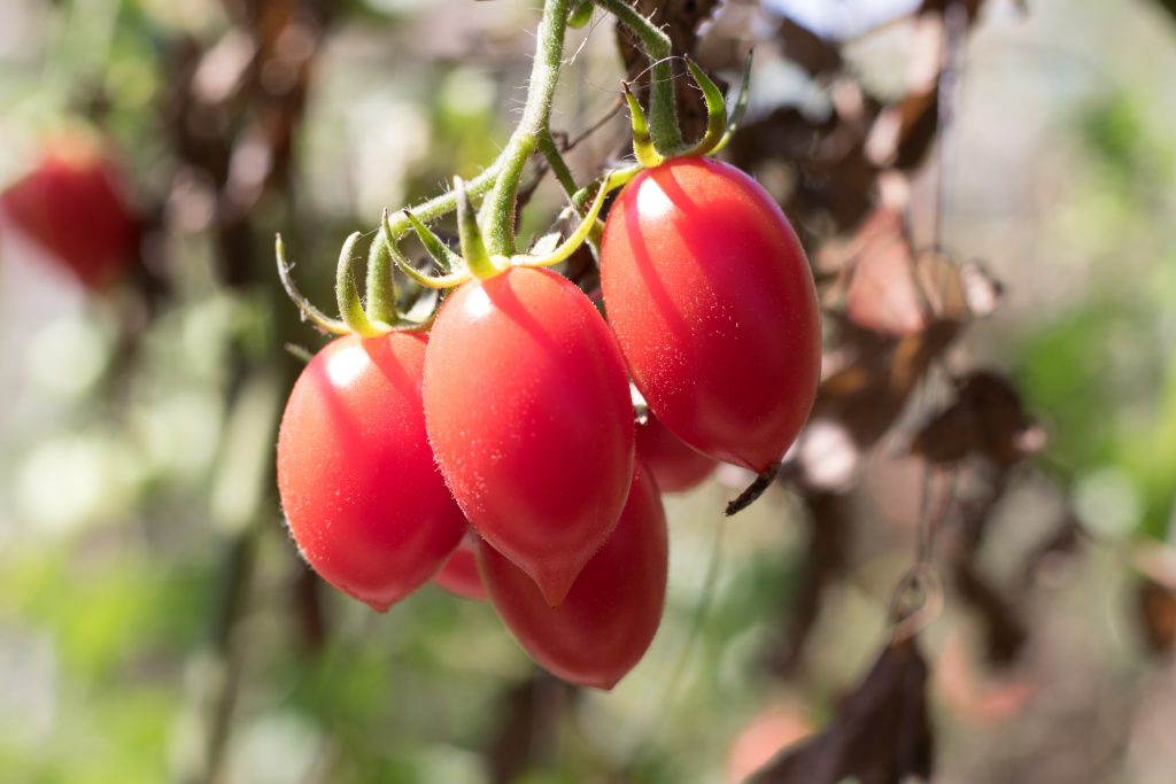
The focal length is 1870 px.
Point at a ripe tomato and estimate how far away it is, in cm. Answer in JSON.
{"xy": [531, 420], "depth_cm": 27.5}
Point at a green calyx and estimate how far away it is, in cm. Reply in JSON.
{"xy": [714, 118], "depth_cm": 28.7}
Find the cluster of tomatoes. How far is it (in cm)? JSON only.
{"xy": [559, 421], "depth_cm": 27.4}
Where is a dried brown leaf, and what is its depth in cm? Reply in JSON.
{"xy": [981, 425], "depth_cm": 40.0}
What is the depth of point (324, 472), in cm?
29.7
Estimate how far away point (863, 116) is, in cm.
42.8
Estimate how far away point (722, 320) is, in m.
0.278
